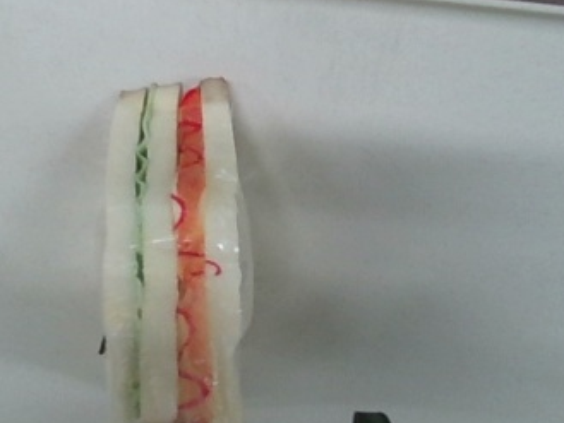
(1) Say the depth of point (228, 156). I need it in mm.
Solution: 242 mm
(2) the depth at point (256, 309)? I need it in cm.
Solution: 31.1 cm
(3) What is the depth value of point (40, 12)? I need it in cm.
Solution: 26.6 cm
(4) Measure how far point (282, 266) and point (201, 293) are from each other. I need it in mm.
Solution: 87 mm
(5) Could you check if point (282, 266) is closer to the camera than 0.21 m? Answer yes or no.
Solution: no
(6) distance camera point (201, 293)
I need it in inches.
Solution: 8.8 in
